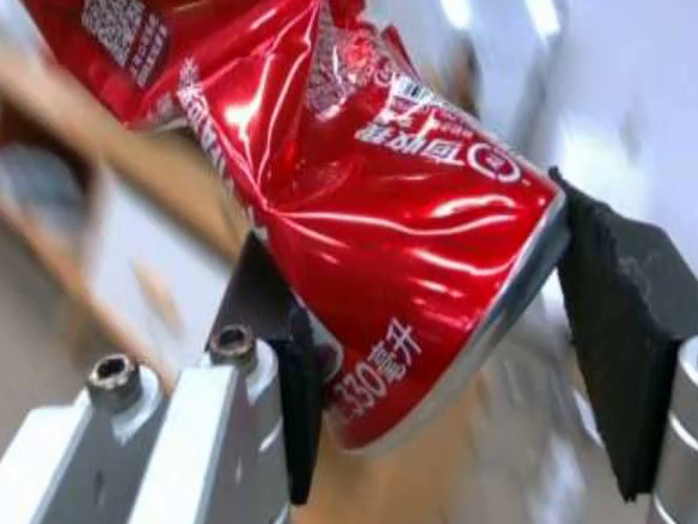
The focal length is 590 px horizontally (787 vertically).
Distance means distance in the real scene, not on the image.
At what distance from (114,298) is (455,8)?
344.0cm

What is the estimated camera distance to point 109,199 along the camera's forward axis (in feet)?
3.79

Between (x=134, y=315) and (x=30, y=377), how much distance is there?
0.856ft

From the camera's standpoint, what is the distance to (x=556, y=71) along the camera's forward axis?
367.8 cm

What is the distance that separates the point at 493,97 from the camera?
3894 millimetres

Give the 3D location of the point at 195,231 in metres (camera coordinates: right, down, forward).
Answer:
(-0.257, -0.040, 1.011)

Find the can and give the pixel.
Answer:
(299, 97)

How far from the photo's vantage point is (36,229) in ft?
4.27

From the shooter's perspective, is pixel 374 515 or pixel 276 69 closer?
pixel 276 69

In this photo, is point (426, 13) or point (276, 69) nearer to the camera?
point (276, 69)

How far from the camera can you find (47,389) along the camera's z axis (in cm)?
116.0

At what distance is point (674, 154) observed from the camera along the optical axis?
326.3 cm

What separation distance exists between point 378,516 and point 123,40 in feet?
2.60

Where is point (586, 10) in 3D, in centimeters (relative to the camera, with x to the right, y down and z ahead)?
(150.7, -119.8, 353.6)

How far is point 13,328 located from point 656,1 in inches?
136.45

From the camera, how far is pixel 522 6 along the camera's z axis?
3771 millimetres

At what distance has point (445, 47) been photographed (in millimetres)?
4100
